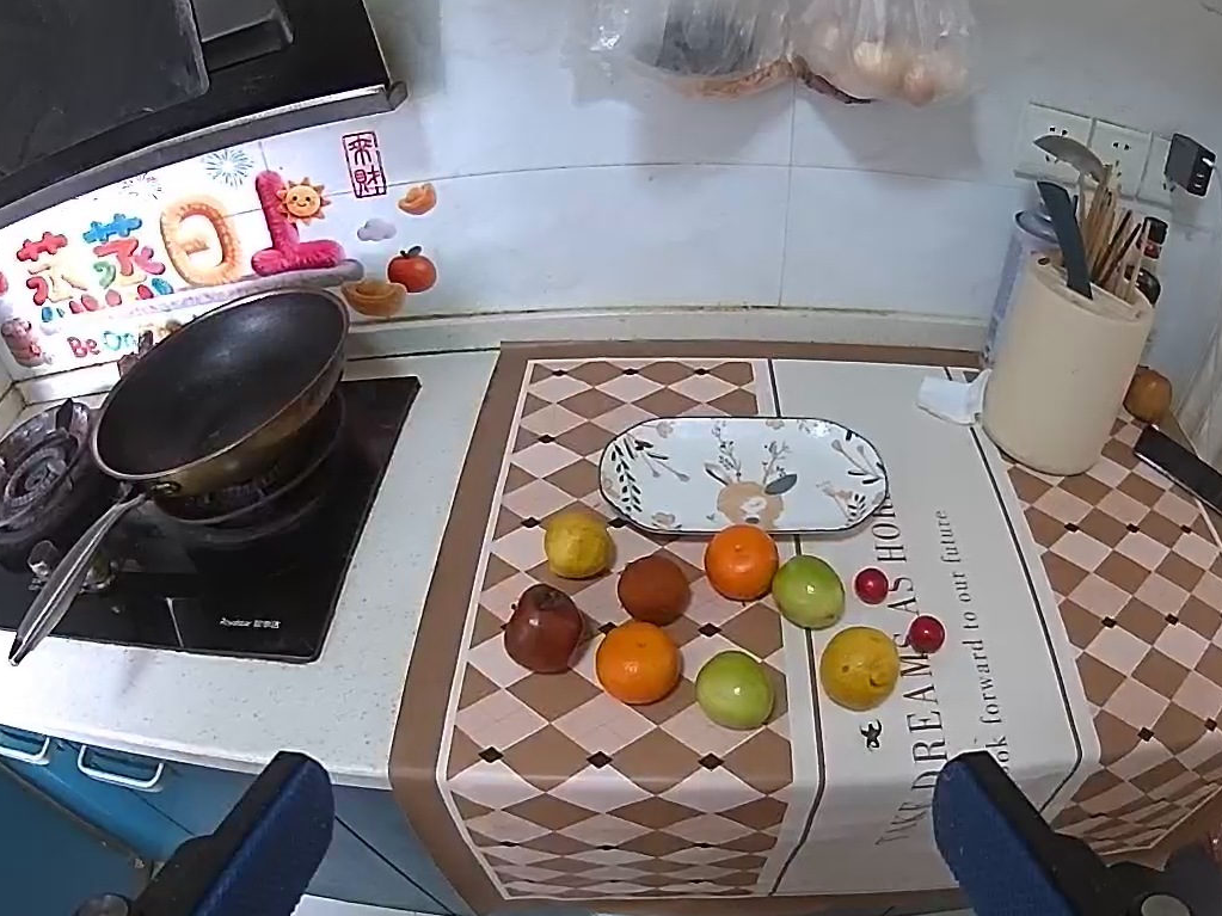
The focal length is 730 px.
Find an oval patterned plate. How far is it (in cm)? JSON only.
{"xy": [673, 454], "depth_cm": 73.8}
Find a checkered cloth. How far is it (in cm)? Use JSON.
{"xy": [625, 806], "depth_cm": 53.5}
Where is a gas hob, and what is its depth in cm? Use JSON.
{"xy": [171, 554], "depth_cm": 68.6}
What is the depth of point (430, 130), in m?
0.685
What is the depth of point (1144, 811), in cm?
57.7
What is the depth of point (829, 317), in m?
0.850
